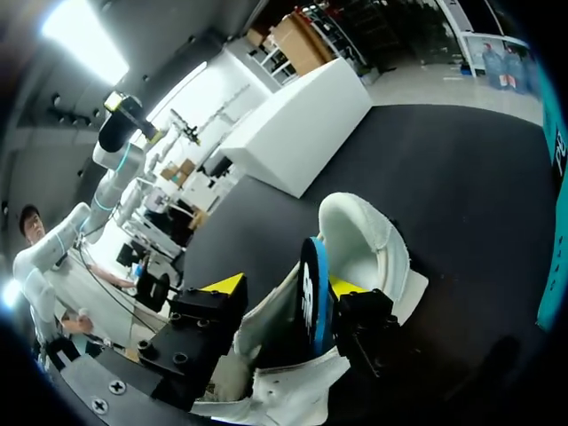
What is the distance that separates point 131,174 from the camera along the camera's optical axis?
0.408m

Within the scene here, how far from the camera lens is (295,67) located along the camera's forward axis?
108.38 inches

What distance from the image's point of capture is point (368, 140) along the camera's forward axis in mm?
314

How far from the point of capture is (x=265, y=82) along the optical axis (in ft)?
13.228

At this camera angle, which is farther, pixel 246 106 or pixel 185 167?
pixel 246 106

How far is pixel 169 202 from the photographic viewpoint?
382.5 centimetres

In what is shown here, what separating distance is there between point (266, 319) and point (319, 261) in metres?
0.083

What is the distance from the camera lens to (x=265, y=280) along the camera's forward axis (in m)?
0.278

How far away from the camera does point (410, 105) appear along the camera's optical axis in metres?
0.283

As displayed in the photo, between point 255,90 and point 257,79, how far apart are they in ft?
1.074

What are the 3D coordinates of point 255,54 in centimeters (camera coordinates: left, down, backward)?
(78.3, -398.8, -358.4)

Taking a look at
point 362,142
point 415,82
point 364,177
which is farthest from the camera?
point 415,82

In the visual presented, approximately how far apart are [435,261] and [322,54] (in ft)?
11.151

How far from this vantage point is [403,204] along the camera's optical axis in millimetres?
198

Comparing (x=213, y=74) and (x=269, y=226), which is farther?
(x=213, y=74)

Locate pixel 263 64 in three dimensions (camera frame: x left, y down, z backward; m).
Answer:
(0.556, -3.598, -3.628)

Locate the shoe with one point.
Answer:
(364, 249)

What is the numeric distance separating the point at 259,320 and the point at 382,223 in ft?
0.381
